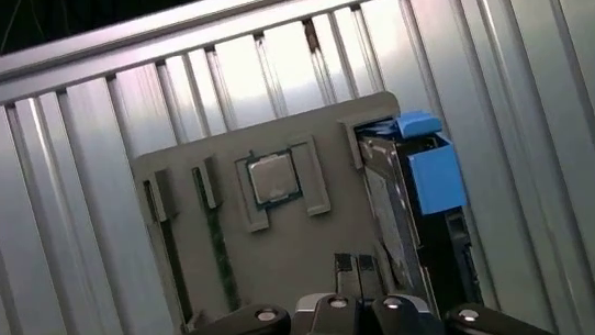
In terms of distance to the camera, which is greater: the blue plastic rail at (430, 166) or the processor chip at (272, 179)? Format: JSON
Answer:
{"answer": "processor chip"}
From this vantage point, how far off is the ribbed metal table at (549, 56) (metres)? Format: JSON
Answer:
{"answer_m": 0.352}
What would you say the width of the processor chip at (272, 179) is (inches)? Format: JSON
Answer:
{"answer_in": 1.2}
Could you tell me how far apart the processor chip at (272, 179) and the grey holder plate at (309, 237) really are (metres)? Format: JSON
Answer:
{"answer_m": 0.053}
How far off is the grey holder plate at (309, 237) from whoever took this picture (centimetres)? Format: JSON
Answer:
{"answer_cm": 33.0}
